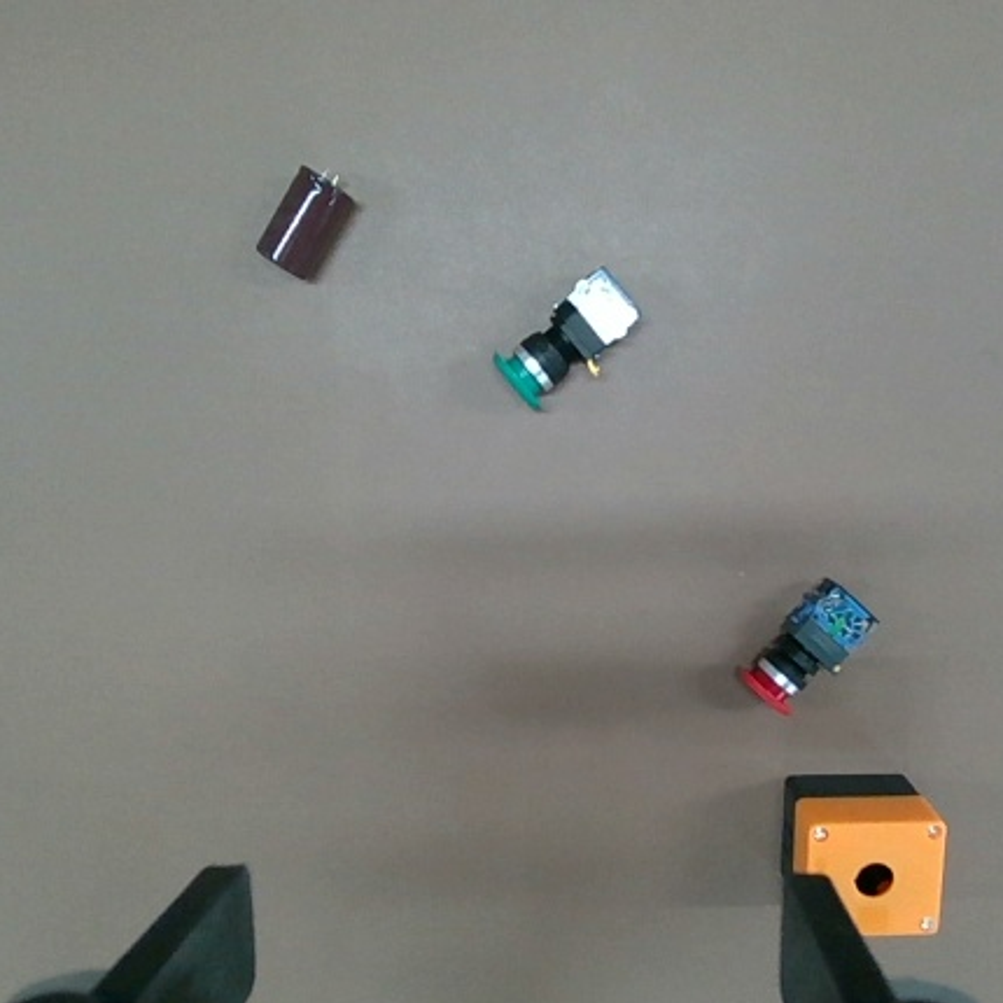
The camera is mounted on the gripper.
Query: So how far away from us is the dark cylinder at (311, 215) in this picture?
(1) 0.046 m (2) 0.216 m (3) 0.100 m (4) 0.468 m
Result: (4)
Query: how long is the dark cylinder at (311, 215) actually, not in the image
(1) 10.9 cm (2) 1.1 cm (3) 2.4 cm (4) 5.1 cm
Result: (4)
